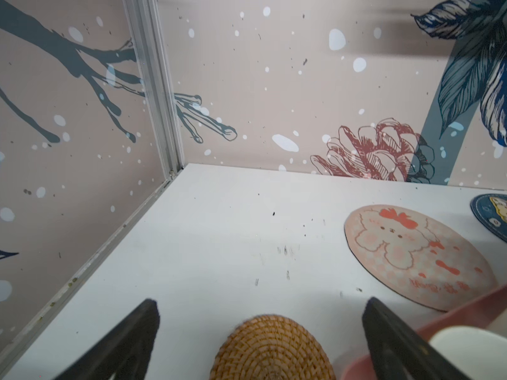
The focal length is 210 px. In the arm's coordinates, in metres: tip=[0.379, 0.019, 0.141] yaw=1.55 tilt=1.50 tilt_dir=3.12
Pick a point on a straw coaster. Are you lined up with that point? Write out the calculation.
Straw coaster: at (271, 350)
Spot straight below the gripper: below the picture
Offset right in the picture ≈ 0.015 m
Offset up in the picture ≈ 0.041 m
Picture right, in the arm's axes = (cos(yaw), sin(yaw)) = (cos(1.55), sin(1.55)) = (0.021, 1.000)
Picture up, in the arm's axes = (-sin(yaw), cos(yaw)) = (-1.000, 0.021)
Move = offset right × picture right + offset up × picture up = 0.015 × (0.021, 1.000) + 0.041 × (-1.000, 0.021) = (-0.041, 0.016) m
Target = tip + move = (0.379, 0.019) + (-0.041, 0.016) = (0.338, 0.035) m
Length of the move = √((-0.041)² + 0.016²) = 0.044 m
Lined up (within 0.02 m)? 0.044 ≥ 0.02, so no
